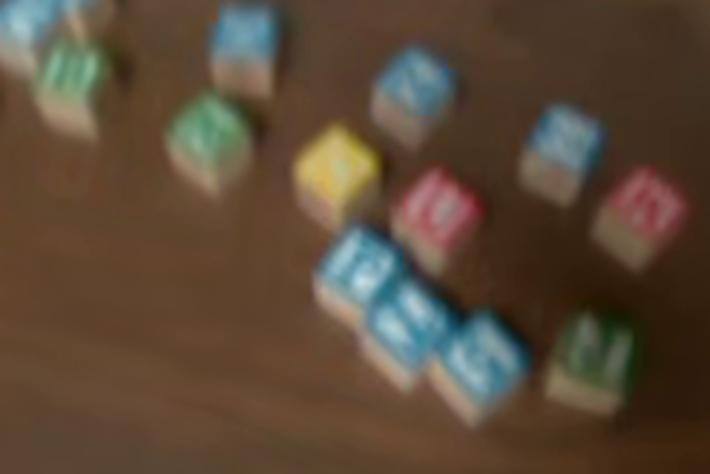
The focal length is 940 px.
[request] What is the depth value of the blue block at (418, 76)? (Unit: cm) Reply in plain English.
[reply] The z-distance from the camera to the blue block at (418, 76) is 47.0 cm.
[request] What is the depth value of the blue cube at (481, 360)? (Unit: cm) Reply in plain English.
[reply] The z-distance from the camera to the blue cube at (481, 360) is 39.6 cm.
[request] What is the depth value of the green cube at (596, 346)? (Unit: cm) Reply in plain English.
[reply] The z-distance from the camera to the green cube at (596, 346) is 40.1 cm.
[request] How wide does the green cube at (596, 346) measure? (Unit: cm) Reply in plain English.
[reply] The physical width of the green cube at (596, 346) comes out to 3.5 cm.
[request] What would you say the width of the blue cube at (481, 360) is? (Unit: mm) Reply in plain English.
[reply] The span of the blue cube at (481, 360) from edge to edge is 39 mm.
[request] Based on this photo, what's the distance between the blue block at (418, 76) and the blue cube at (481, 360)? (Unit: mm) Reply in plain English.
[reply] The blue block at (418, 76) and the blue cube at (481, 360) are 150 mm apart.
